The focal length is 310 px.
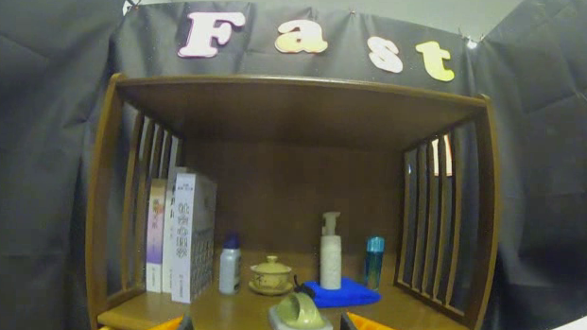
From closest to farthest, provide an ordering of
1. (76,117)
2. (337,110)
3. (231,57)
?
(337,110)
(76,117)
(231,57)

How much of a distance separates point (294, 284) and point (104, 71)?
1.213 m

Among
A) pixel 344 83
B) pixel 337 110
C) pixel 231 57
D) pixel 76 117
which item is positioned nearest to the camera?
pixel 344 83

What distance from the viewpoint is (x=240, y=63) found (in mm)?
1232

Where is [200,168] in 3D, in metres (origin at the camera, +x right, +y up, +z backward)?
(-0.215, -0.008, -0.701)

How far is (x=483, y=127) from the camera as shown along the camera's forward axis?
0.407 metres

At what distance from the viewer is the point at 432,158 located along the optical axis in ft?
1.889

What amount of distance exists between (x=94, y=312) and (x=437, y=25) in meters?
2.285

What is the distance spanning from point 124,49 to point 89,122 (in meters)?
0.445

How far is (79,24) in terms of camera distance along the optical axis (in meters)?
0.949

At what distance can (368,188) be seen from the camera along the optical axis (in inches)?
28.24

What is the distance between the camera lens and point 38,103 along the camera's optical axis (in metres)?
0.760

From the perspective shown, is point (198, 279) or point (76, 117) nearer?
point (198, 279)

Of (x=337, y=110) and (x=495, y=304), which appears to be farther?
(x=495, y=304)

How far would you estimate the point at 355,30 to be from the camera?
1335 millimetres

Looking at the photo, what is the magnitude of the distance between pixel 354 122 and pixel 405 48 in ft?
3.494

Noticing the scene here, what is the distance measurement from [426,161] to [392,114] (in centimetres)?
17.6

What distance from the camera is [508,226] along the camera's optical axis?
985mm

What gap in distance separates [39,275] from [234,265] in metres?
0.692

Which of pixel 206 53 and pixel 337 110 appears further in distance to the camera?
pixel 206 53

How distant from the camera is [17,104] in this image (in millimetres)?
672

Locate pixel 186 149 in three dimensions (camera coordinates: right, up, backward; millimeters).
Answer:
(-253, 44, -707)

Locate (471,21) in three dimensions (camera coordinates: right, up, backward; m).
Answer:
(1.276, 1.187, -1.692)
